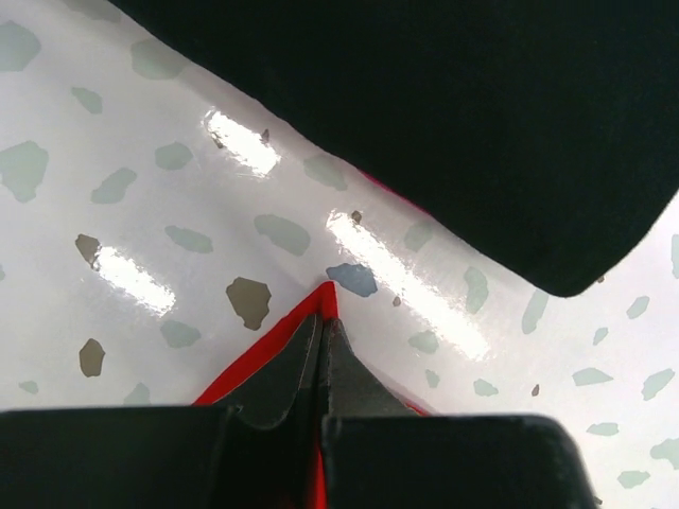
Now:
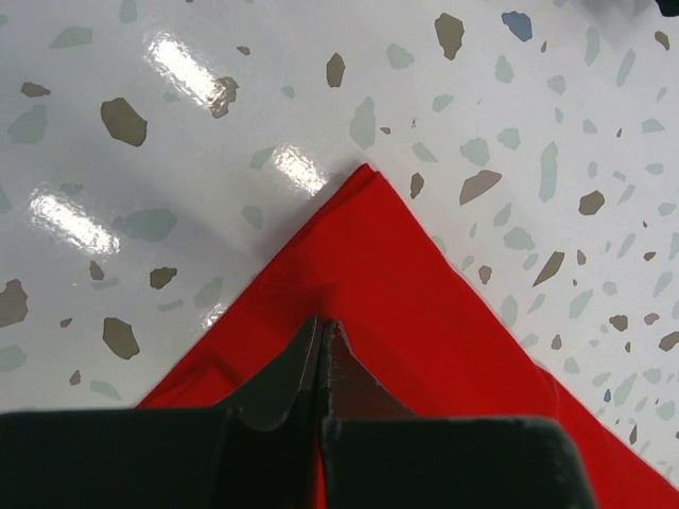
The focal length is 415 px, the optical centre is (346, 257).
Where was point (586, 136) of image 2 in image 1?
[480, 399]
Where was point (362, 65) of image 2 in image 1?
[127, 348]
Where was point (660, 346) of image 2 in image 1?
out of view
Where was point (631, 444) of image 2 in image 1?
out of view
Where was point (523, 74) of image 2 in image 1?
[368, 336]
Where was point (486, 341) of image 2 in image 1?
out of view
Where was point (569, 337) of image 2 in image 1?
out of view
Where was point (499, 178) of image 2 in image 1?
hidden
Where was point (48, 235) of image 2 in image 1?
out of view
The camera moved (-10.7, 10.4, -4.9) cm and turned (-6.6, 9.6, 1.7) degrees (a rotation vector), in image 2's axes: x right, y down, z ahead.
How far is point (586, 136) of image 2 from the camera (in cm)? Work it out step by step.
Match in image 1: (480, 399)
Lens distortion: small
With the camera's turn undone = (480, 399) rotated by (6.6, -9.6, -1.7) degrees = (407, 340)
Shift in y = 340 - 136 = 204 px
Pixels from centre = 340 - 257 = 83 px
Depth = (focal length * move down - pixels from centre * move ahead) / shift = (415 * 10.4 - 83 * (-4.9)) / 204 = (4316 - (-406.7)) / 204 = 4722.7 / 204 = 23.2 cm
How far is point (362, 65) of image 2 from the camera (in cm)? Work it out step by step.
Match in image 1: (127, 348)
Lens distortion: small
With the camera's turn undone = (127, 348) rotated by (6.6, -9.6, -1.7) degrees = (37, 314)
Shift in x = 37 - 362 = -325 px
Pixels from centre = 37 - 346 = -309 px
Depth = (focal length * move right - pixels from centre * move ahead) / shift = (415 * (-10.7) - (-309) * (-4.9)) / (-325) = (-4440.5 - 1514.1) / (-325) = -5954.6 / (-325) = 18.3 cm
